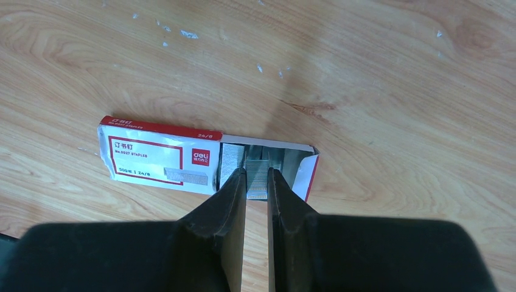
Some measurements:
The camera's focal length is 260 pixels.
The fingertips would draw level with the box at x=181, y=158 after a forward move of 0.6 cm.
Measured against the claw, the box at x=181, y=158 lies left.
